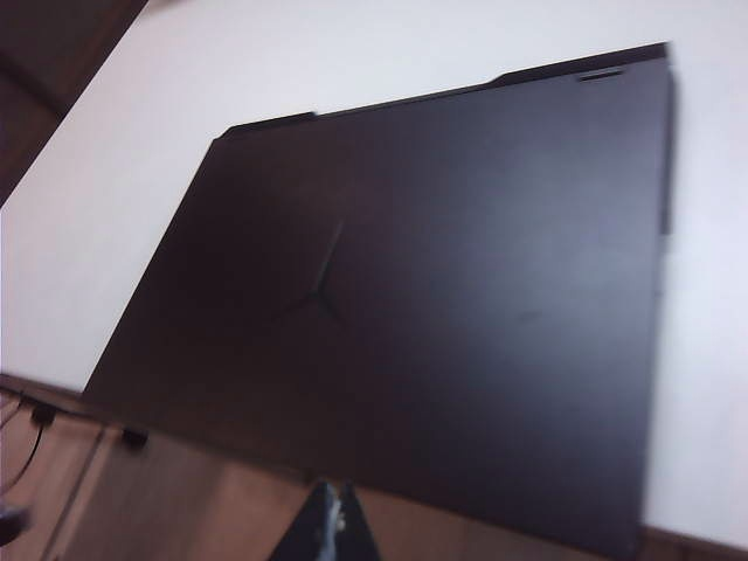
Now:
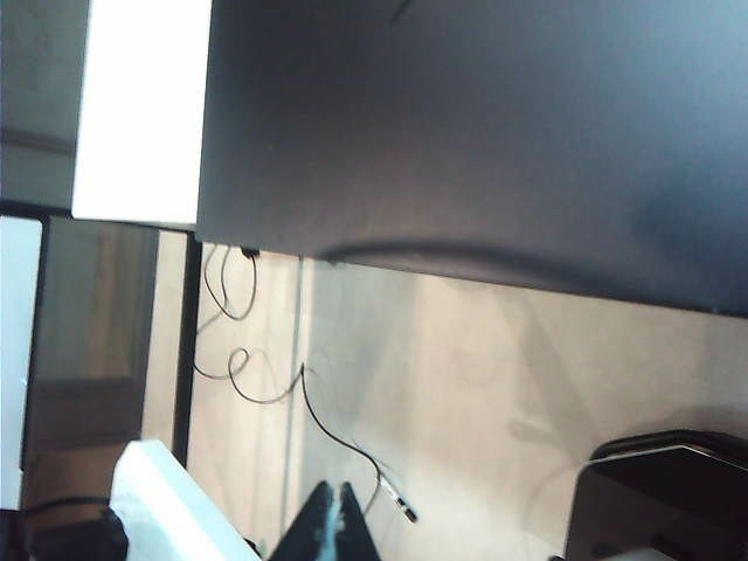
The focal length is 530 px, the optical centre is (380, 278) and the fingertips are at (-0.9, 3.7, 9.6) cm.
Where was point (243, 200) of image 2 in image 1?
[134, 384]
